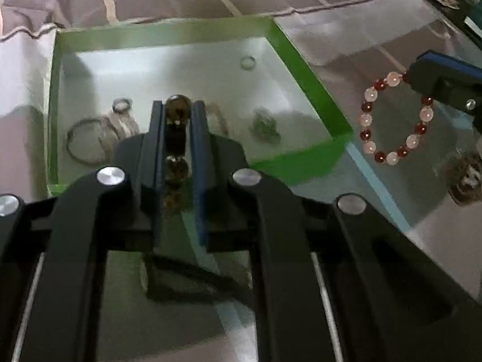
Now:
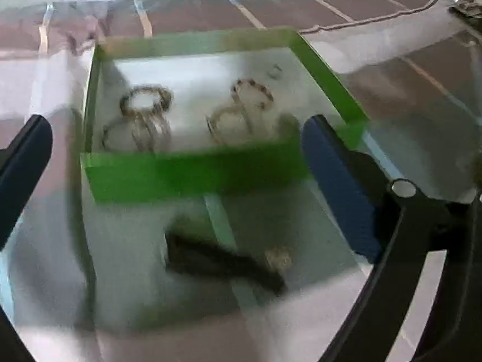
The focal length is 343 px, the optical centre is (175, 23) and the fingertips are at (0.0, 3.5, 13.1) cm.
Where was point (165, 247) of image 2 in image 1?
[144, 270]
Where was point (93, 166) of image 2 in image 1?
[59, 180]
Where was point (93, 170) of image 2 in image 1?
[59, 184]
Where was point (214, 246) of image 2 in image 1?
[193, 266]
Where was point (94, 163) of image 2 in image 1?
[60, 176]
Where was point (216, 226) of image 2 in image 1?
[194, 242]
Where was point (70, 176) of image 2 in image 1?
[35, 189]
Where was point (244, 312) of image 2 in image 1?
[231, 336]
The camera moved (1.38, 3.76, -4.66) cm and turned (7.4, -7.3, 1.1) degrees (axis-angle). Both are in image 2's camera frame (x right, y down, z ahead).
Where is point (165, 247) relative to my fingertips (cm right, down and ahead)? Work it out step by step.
Match in image 1: (144, 270)
Lens distortion: too large to triangulate
Depth ≈ 25.3 cm
Right of the camera ≈ -0.9 cm
Down from the camera ≈ 19.6 cm
From the fingertips = (right, down, depth) − fingertips = (-0.9, 19.6, 25.3) − (0.0, 3.5, 13.1) = (-0.9, 16.1, 12.2) cm
If I closed now, would that point be between the fingertips? no
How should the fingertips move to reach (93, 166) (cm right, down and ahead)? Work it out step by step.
Match in image 1: (59, 180)
Lens distortion: too large to triangulate
Depth ≈ 25.9 cm
Right of the camera ≈ -6.7 cm
Down from the camera ≈ 11.8 cm
From the fingertips = (right, down, depth) − fingertips = (-6.7, 11.8, 25.9) − (0.0, 3.5, 13.1) = (-6.7, 8.3, 12.8) cm
If I closed now, would that point be between the fingertips? no
